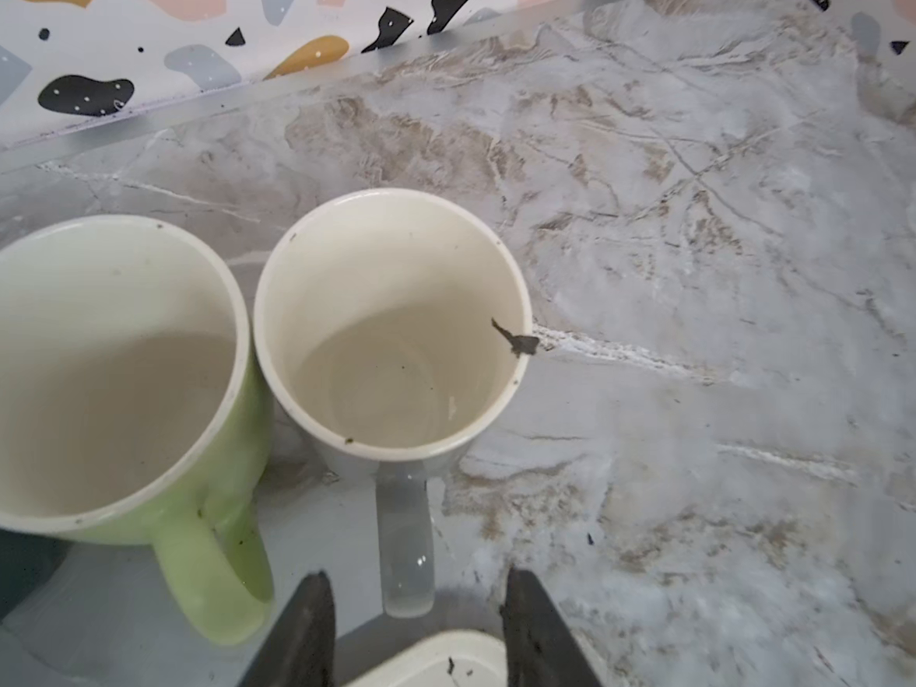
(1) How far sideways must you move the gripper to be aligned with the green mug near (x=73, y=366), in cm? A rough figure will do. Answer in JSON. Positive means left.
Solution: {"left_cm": 11}
